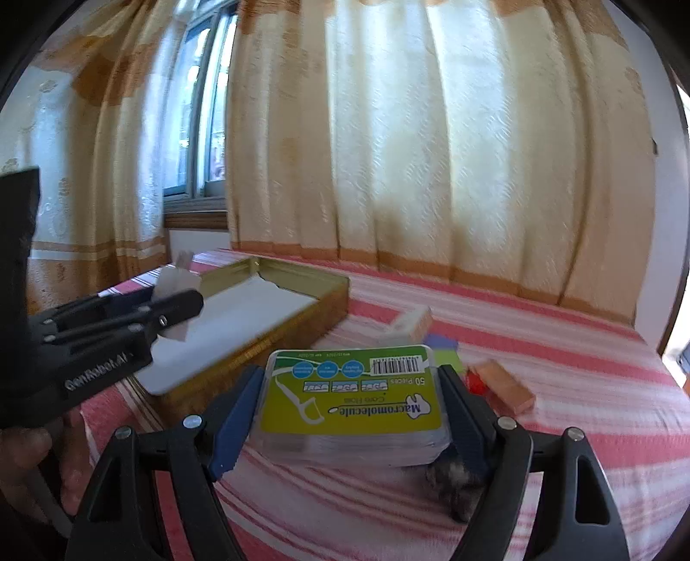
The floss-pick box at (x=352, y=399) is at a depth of 10 cm.
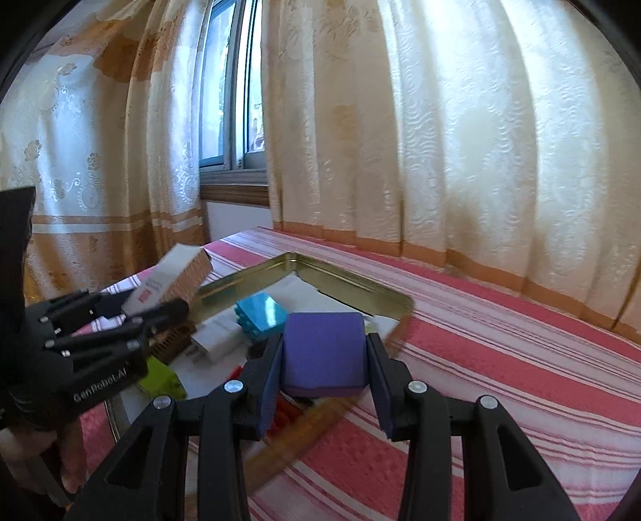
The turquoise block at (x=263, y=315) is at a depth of 24 cm.
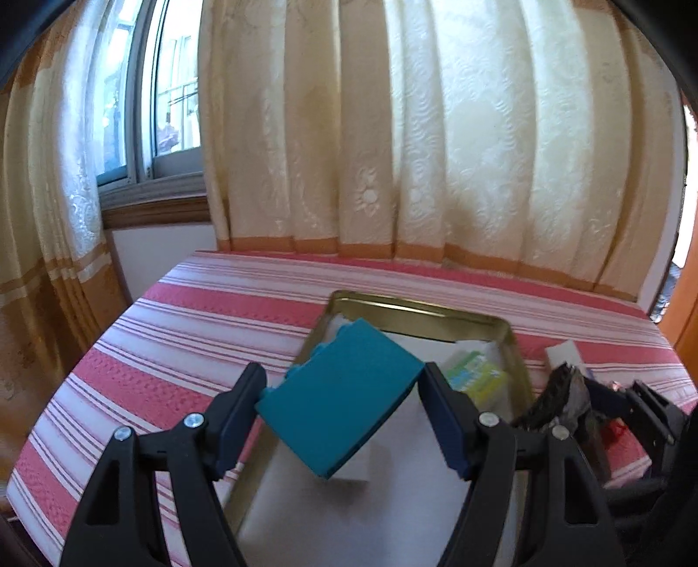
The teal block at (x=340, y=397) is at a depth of 10 cm.
